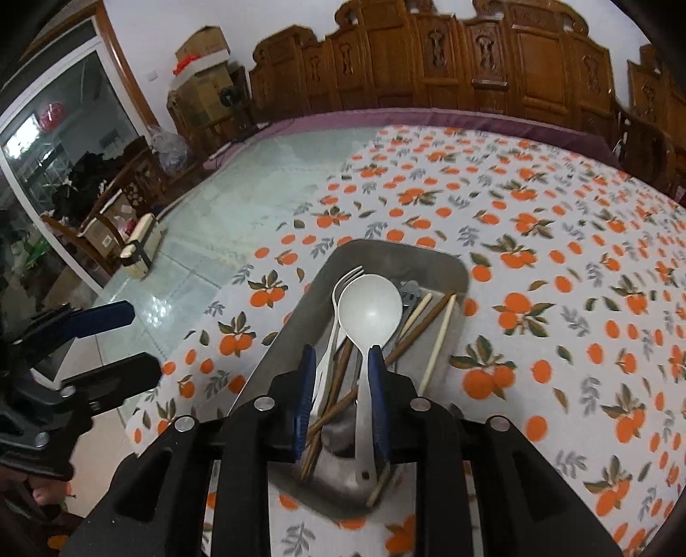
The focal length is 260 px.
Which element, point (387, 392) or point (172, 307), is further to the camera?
point (172, 307)

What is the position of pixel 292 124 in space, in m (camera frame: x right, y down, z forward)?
(-0.282, -0.953, 1.292)

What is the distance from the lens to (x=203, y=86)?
120.3cm

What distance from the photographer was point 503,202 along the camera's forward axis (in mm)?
297

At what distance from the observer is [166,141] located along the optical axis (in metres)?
1.297

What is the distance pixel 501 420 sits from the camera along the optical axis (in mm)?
66

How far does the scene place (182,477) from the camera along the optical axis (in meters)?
0.046

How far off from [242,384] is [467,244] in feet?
0.929

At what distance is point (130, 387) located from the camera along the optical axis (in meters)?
0.087

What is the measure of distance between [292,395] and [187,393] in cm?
24.0

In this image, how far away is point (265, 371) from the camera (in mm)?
192

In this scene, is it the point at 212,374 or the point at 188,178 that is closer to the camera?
the point at 212,374

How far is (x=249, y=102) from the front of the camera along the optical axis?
1.461m

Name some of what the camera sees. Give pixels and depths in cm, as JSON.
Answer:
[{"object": "white ladle", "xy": [369, 309], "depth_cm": 22.2}, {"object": "white plastic fork", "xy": [336, 294], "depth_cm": 25.2}, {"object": "metal tray", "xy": [454, 267], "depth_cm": 20.1}]

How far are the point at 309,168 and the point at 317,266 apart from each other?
306 mm

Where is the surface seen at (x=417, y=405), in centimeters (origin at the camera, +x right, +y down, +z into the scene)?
(2.5, 3.7, 7.7)

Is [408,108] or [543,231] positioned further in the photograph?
[408,108]

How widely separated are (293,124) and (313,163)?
40.10 inches
